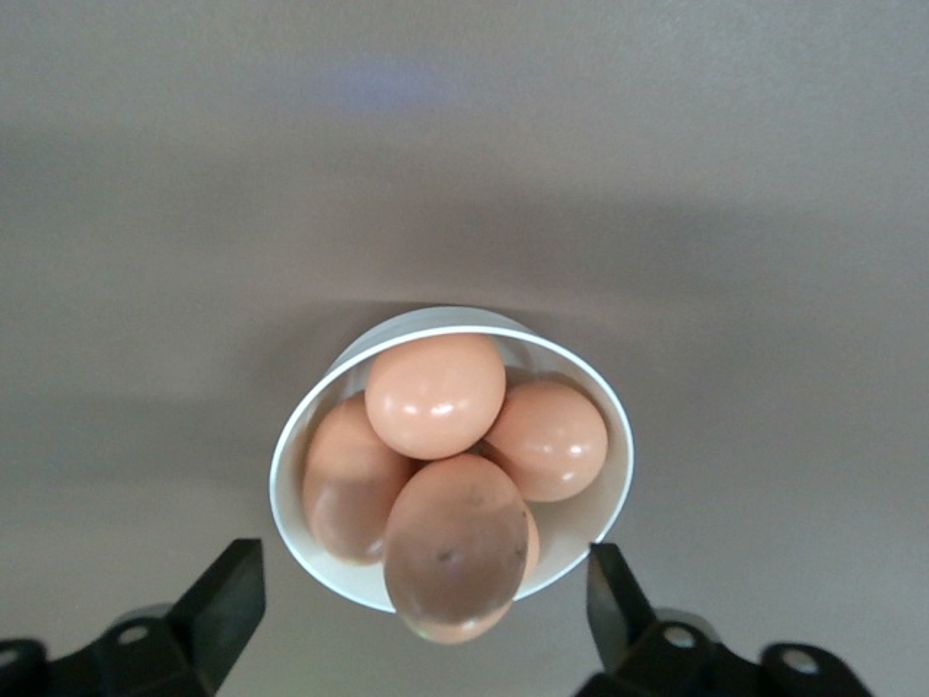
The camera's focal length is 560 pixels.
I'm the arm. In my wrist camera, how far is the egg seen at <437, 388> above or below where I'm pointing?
Nudge it 0.049 metres up.
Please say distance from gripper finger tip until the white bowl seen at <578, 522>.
I estimate 0.064 metres.
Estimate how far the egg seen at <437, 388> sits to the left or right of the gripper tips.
Something like 0.002 metres to the right.
